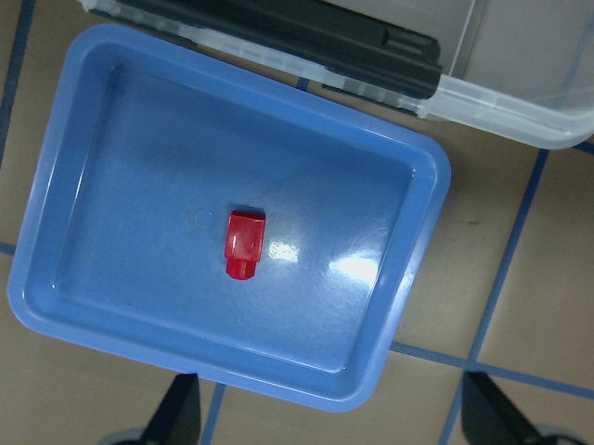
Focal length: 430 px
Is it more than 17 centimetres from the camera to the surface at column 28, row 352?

yes

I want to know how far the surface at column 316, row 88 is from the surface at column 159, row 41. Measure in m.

0.133 metres

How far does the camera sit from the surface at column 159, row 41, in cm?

33.9 centimetres

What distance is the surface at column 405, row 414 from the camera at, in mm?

437 millimetres

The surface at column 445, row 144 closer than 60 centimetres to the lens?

yes

